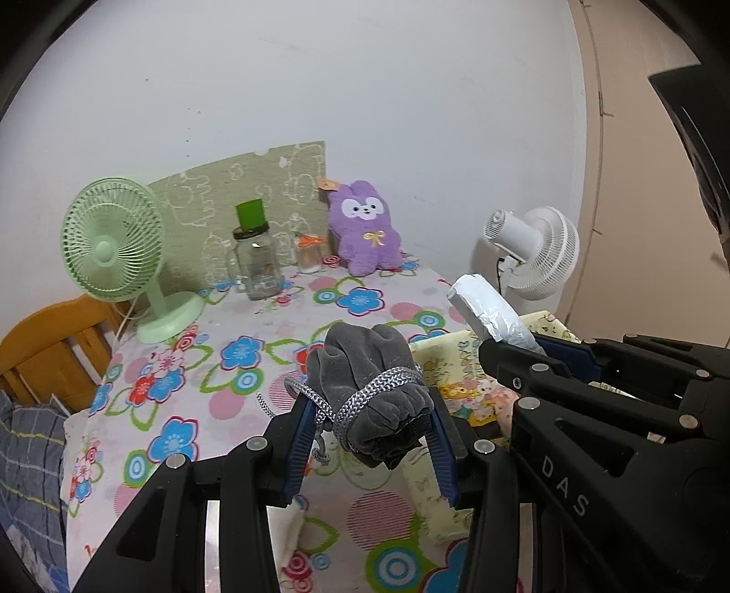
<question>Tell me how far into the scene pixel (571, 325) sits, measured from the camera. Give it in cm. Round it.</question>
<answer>108 cm</answer>
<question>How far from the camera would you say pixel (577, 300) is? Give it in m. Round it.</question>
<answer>1.01 m</answer>
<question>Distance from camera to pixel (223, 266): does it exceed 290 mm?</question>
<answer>yes</answer>
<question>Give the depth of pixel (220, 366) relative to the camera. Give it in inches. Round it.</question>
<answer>15 in</answer>
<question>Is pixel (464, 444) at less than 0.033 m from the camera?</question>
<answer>no</answer>
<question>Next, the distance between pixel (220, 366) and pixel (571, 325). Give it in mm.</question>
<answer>1381 mm</answer>
